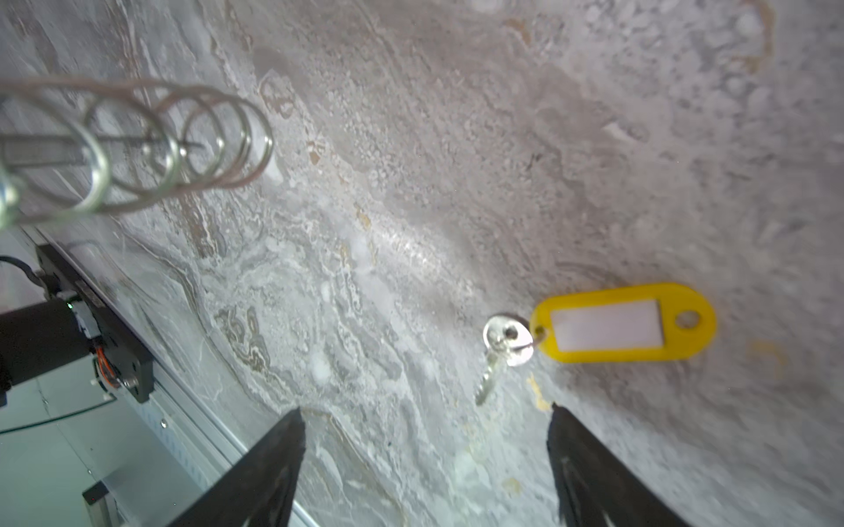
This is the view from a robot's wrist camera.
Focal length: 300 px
To guide a person at the camera from the yellow tag at x=643, y=323 to the small silver key at x=508, y=339, do I say go right or left?
=> left
If a pointer moved straight across the picture from left to right, would it pass the small silver key at x=508, y=339 before the yellow tag at x=643, y=323?
=> yes
